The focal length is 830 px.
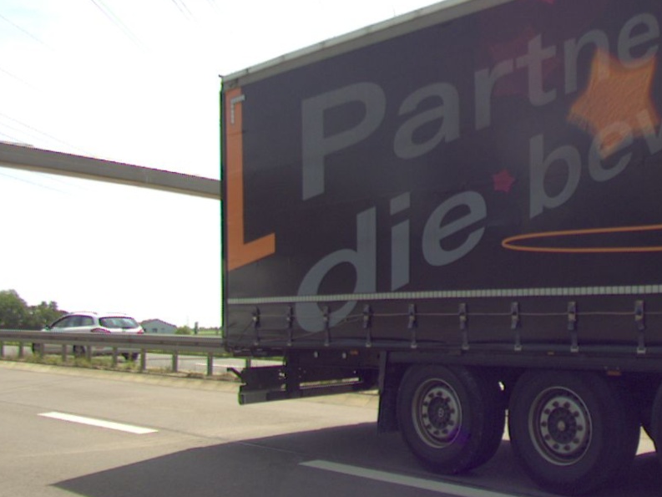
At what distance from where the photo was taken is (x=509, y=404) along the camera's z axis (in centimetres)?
678

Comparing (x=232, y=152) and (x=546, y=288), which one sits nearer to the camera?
(x=546, y=288)

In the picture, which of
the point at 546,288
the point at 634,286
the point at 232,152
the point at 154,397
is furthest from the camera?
the point at 154,397

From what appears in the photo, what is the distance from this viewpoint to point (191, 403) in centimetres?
1350

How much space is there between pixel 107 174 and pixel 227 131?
21.8 meters

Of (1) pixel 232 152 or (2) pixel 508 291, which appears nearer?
(2) pixel 508 291

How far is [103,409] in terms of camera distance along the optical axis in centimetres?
1324

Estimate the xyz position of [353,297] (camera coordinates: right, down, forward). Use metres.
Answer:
(0.23, 0.45, 7.83)

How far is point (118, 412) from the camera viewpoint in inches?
496

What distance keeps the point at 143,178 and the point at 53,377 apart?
12.4 m

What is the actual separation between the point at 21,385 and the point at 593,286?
14729mm

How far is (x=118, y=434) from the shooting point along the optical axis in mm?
10240

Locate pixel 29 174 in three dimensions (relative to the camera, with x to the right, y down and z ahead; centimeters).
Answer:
(-962, -226, 2942)

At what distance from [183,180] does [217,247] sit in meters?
23.1

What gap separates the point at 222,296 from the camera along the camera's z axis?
9.39 m

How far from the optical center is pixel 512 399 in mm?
6666

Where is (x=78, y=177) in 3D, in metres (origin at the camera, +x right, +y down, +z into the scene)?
(-8.21, -2.24, 29.76)

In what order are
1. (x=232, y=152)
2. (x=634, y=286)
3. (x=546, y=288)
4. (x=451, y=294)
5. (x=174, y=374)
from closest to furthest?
1. (x=634, y=286)
2. (x=546, y=288)
3. (x=451, y=294)
4. (x=232, y=152)
5. (x=174, y=374)

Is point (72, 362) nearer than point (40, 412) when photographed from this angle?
No

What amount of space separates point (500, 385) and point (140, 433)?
5094 millimetres

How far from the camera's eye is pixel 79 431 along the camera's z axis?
35.2 feet

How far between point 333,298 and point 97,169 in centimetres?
2358

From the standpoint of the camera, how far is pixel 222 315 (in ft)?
30.7
